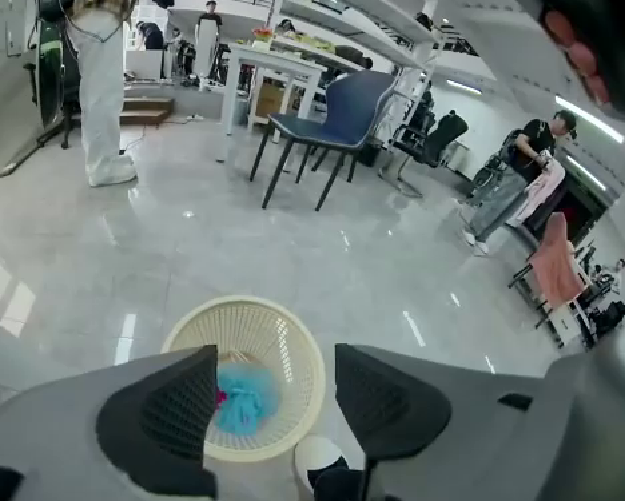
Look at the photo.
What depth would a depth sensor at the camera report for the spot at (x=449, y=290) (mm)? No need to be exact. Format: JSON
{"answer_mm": 1168}
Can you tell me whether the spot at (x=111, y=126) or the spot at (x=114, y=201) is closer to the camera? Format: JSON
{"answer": "spot at (x=111, y=126)"}
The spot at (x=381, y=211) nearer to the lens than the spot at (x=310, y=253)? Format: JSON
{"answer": false}
